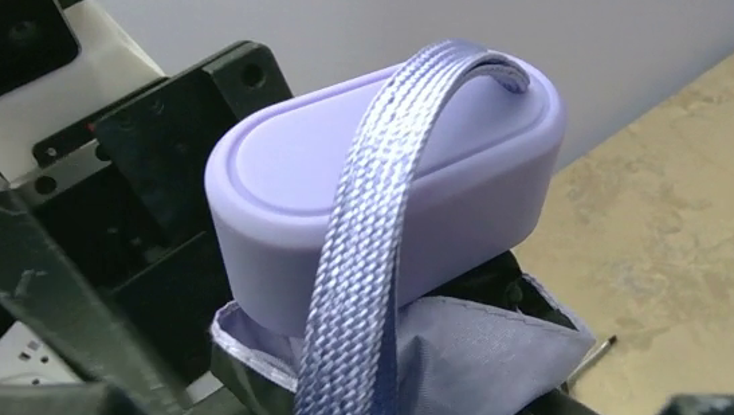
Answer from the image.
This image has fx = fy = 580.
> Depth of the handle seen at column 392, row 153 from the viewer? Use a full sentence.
The handle seen at column 392, row 153 lies at roughly 6.5 centimetres from the camera.
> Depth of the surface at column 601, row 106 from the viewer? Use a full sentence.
The surface at column 601, row 106 lies at roughly 76.8 centimetres from the camera.
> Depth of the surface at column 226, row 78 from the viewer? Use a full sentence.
The surface at column 226, row 78 lies at roughly 18.9 centimetres from the camera.
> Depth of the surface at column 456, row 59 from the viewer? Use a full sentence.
The surface at column 456, row 59 lies at roughly 7.6 centimetres from the camera.
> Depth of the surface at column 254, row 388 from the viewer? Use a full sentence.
The surface at column 254, row 388 lies at roughly 8.2 centimetres from the camera.
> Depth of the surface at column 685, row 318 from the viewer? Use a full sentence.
The surface at column 685, row 318 lies at roughly 51.5 centimetres from the camera.
